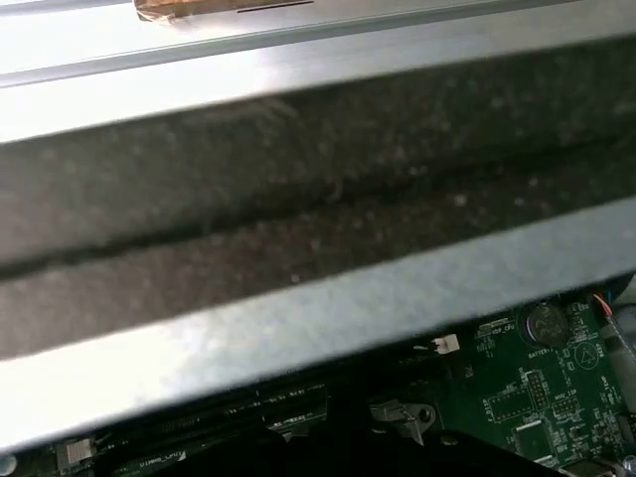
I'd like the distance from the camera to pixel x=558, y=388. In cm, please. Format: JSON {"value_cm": 18.0}
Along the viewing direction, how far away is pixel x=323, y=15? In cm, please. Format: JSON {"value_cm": 22.9}
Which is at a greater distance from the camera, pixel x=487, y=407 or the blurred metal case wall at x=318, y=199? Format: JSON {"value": "pixel x=487, y=407"}
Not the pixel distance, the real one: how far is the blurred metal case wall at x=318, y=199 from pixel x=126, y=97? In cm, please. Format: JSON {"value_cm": 22.0}
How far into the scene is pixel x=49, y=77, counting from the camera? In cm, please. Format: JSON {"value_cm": 20.3}
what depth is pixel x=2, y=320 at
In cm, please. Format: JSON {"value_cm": 2.4}
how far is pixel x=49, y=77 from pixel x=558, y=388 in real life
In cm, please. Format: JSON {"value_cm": 29.7}
